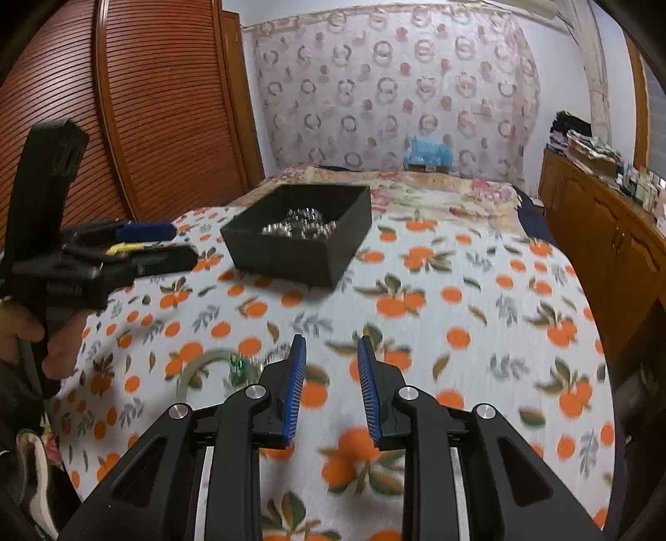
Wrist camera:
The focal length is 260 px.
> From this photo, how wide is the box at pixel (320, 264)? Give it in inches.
The box at pixel (320, 264): about 6.3 inches.
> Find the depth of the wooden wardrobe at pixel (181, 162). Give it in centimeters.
Depth: 91.6 centimeters.
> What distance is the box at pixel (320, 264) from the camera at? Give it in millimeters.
The camera is 226 millimeters from the box at pixel (320, 264).
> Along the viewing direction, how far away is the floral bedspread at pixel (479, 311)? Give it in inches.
I'd say 7.9 inches.
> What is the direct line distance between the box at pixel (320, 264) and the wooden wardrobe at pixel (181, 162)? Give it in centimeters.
Roughly 108.5 centimeters in a straight line.
